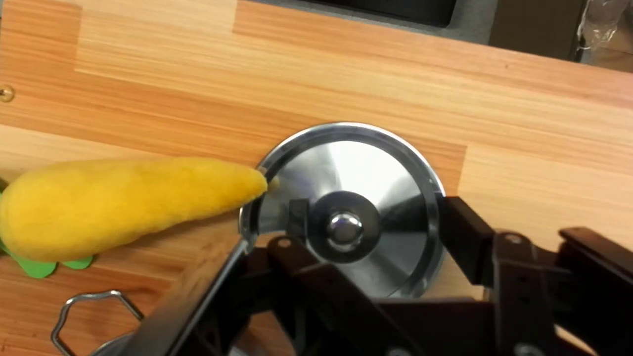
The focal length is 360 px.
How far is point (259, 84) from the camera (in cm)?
17.5
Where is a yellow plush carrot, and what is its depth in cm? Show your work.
Pixel: (80, 206)
Opposite edges: (119, 160), (140, 235)
Span in the image = √((140 − 119)² + (235 − 160)²) = 78 px
True span ≈ 3.3 cm
Distance from the camera = focal length × true span ÷ span in the image = 360 × 3.3 ÷ 78 = 15.2 cm
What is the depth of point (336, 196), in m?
0.175
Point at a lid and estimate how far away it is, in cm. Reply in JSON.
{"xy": [346, 168], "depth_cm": 17.4}
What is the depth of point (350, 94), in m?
0.175
